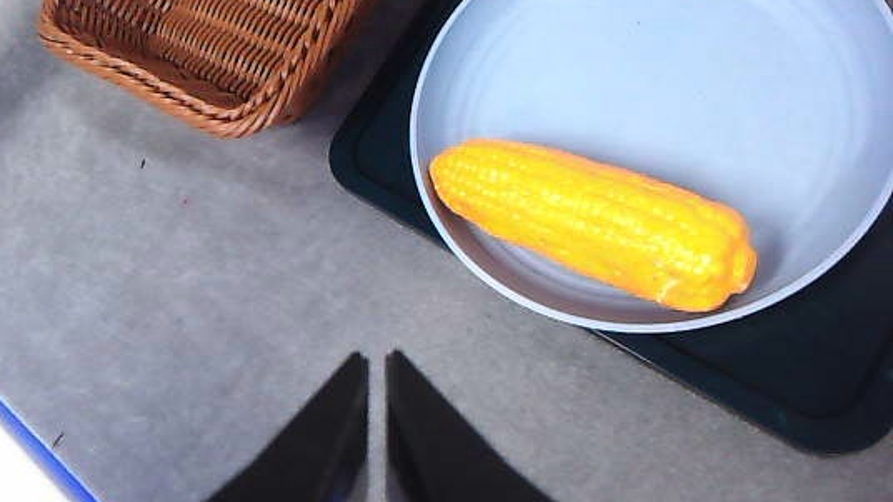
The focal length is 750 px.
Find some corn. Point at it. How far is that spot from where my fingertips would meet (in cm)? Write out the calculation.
Where the fingertips would meet: at (379, 373), depth: about 12.3 cm
Corn: at (643, 235), depth: about 27.7 cm
Forward = object depth - fingertip depth = 27.7 - 12.3 = 15.4 cm
Right of the fingertips: about 9.9 cm
Down from the fingertips: about -1.4 cm
Total distance = sqrt(forward^2 + right^2 + down^2) = sqrt(15.4^2 + 9.9^2 + (-1.4)^2) = 18.4 cm
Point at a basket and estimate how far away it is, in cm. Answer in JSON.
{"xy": [210, 19], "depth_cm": 46.3}
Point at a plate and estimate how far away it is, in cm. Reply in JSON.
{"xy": [698, 45], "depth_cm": 34.4}
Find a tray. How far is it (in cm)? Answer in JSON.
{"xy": [802, 366], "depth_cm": 28.3}
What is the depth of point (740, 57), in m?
0.33
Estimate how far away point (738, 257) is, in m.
0.27
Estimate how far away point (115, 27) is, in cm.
46.8
